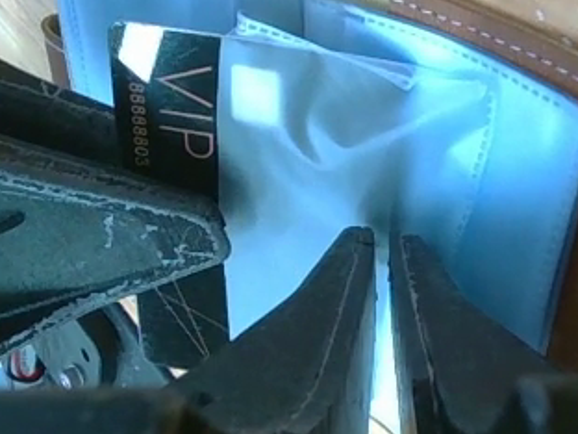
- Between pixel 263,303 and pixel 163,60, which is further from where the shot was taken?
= pixel 263,303
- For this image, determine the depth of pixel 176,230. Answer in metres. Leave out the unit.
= 0.146
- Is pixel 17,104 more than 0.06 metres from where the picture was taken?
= yep
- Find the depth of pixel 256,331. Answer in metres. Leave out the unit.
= 0.097
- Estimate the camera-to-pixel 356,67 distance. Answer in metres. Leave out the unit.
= 0.131
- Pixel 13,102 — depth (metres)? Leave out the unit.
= 0.150
